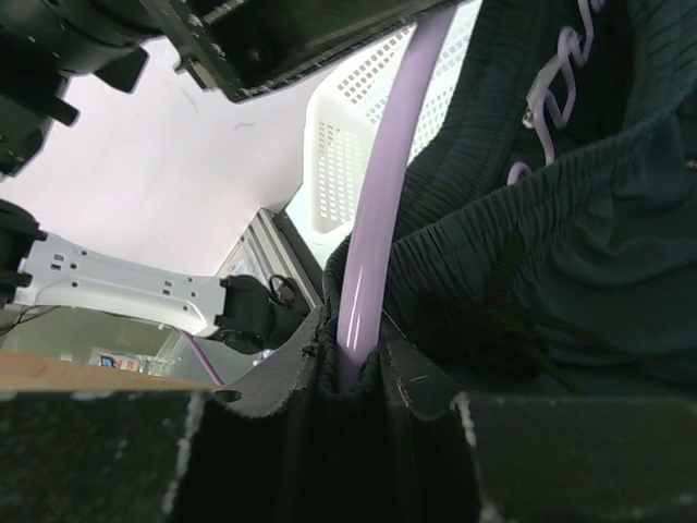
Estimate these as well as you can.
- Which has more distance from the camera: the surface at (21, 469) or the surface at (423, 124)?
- The surface at (423, 124)
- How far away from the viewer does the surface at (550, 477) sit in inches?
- ~1.2 inches
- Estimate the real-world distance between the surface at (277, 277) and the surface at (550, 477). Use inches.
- ~25.4 inches
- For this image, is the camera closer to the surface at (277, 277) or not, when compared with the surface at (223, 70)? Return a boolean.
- False
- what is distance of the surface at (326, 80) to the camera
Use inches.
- ~23.3 inches
